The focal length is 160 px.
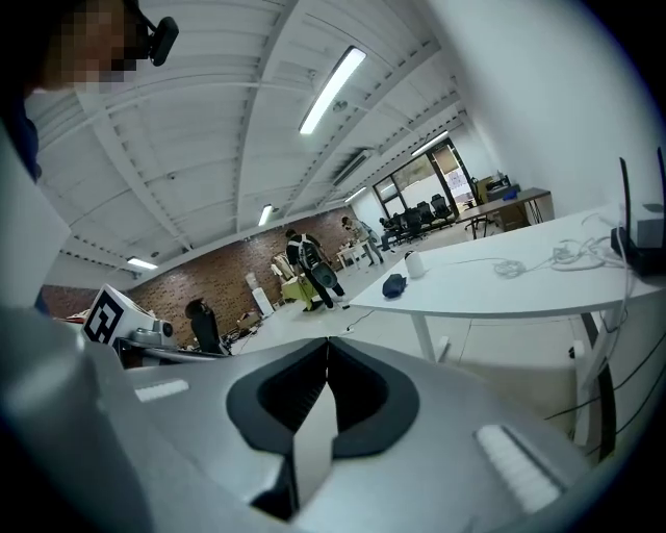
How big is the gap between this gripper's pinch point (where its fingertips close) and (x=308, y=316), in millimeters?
3017

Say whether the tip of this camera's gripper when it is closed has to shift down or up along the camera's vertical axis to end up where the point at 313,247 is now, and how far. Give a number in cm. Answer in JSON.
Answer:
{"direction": "up", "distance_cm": 28.6}

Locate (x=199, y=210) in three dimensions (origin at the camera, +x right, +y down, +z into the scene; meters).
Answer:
(-2.684, -1.047, 2.624)

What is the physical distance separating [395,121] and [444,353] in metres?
3.980

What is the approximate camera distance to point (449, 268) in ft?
1.806

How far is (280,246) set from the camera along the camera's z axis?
16.677 feet

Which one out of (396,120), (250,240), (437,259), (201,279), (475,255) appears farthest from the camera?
(250,240)

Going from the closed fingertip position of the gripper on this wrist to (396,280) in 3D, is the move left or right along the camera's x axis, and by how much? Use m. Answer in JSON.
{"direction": "right", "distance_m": 0.273}

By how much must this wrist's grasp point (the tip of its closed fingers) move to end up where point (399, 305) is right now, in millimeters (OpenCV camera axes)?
(239, 94, 389)

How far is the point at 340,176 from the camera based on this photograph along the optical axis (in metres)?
3.993

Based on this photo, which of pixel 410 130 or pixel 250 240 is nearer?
pixel 410 130

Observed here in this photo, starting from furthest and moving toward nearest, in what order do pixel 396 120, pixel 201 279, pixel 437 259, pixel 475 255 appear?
pixel 201 279, pixel 396 120, pixel 437 259, pixel 475 255

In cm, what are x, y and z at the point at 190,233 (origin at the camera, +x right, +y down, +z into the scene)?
(-349.4, -70.5, 319.3)

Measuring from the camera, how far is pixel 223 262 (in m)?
4.149

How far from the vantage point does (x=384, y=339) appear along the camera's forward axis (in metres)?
1.391

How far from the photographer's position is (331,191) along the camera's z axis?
4.873m

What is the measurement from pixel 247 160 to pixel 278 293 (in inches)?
148.23

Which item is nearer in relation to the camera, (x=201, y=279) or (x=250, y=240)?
(x=201, y=279)

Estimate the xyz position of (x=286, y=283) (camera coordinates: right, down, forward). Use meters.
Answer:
(-0.883, 0.448, 3.147)

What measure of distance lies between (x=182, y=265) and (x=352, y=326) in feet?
15.786

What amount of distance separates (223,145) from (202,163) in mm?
425

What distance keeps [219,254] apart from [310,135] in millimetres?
3990

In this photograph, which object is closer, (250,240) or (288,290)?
(288,290)

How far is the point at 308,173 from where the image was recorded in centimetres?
349.4

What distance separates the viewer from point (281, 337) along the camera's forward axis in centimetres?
250.6

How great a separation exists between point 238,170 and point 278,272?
297.1 cm

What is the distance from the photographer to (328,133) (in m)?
2.388
